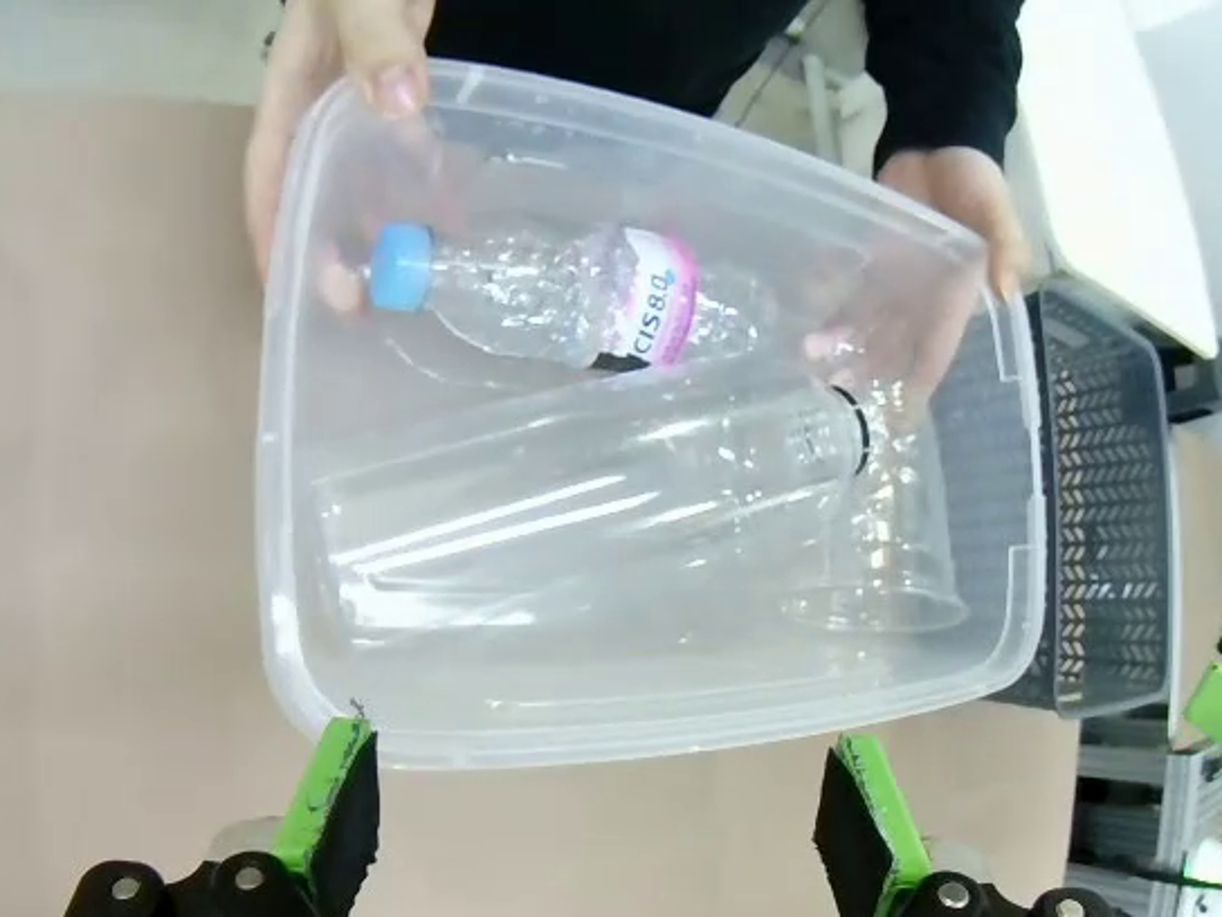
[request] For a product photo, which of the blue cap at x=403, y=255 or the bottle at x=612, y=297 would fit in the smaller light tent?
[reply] The blue cap
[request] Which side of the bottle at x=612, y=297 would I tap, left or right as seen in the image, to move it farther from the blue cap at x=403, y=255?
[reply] Left
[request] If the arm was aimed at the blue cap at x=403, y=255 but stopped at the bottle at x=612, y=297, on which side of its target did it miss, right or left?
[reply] Right
